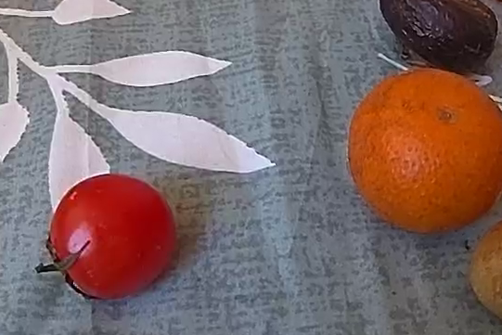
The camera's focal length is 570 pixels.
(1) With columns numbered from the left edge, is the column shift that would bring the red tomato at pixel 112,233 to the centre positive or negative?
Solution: positive
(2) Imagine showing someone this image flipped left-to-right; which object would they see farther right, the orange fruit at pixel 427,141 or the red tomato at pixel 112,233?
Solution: the red tomato
